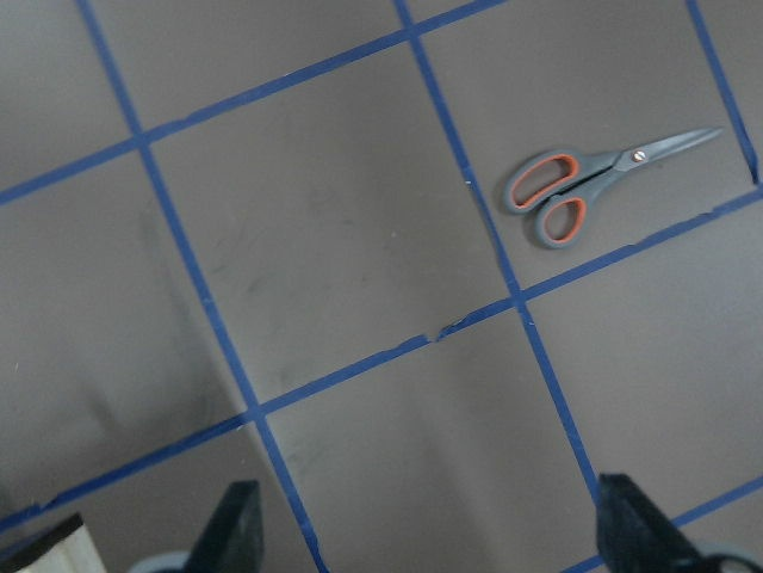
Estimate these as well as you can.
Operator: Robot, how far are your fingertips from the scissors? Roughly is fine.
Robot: That's about 38 centimetres.
